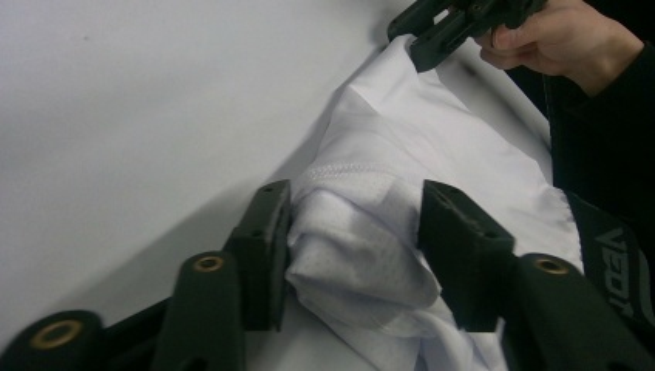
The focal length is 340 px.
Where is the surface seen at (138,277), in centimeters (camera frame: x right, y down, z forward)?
(-4.6, 2.3, 8.1)

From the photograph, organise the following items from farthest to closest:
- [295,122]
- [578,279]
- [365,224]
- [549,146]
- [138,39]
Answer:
[549,146], [295,122], [138,39], [365,224], [578,279]

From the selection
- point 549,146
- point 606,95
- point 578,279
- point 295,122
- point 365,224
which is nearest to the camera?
point 578,279

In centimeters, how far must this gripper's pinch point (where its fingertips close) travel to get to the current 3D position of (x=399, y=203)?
2.2

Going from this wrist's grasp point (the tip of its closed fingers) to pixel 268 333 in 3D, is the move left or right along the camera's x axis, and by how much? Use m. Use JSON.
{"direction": "left", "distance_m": 0.025}

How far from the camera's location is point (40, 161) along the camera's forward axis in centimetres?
8.1

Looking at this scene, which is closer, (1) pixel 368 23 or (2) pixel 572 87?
(1) pixel 368 23

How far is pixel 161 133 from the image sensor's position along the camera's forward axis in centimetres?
10.4

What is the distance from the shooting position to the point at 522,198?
0.726ft

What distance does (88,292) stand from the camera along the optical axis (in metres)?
0.07

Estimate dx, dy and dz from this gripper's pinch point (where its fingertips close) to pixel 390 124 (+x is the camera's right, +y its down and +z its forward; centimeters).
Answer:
(2.2, -3.8, 5.9)

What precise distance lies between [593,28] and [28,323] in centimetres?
35.0

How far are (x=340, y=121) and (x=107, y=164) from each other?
0.285 ft

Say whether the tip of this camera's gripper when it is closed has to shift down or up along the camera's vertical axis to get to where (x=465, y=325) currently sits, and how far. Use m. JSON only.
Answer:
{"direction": "down", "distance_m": 0.023}

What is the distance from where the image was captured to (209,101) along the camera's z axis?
12.1 centimetres

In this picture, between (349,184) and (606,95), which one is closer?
(349,184)

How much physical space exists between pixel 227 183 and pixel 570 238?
0.23m

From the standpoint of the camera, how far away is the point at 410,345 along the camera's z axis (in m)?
0.10

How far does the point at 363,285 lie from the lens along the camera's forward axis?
0.08 metres

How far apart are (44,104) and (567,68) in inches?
13.57

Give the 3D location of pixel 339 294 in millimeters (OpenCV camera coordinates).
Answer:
(3, 27, 83)

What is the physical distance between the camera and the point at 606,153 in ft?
1.06

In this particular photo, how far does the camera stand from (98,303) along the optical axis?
0.245 ft

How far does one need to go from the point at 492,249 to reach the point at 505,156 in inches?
7.65

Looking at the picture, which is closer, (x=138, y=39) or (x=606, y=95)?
(x=138, y=39)

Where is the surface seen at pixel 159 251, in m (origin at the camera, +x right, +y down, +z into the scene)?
(-0.043, 0.017, 0.087)

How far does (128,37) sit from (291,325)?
0.11 meters
